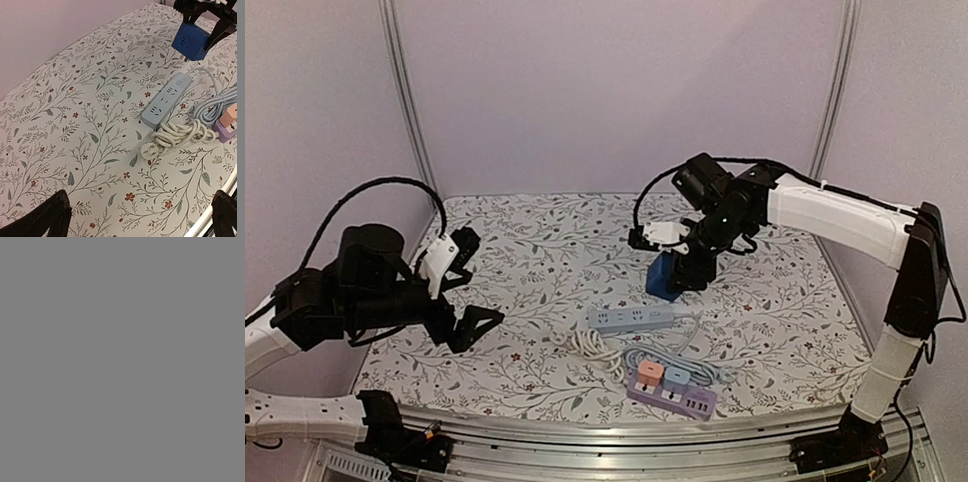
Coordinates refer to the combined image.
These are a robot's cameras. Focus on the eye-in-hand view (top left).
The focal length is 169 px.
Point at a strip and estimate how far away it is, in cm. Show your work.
Location: (165, 100)
Opposite edges: (158, 92), (174, 106)
Span in the image = sqrt((174 - 158)**2 + (106 - 92)**2) = 21 px
True span ~ 5.0 cm
Distance = focal length * true span / span in the image = 169 * 5.0 / 21 = 40.2 cm
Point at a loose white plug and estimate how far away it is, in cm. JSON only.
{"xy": [150, 150], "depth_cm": 30.7}
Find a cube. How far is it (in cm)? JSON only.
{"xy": [191, 42], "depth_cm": 29.0}
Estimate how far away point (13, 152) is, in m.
0.376
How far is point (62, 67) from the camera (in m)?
0.542
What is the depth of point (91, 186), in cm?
32.4
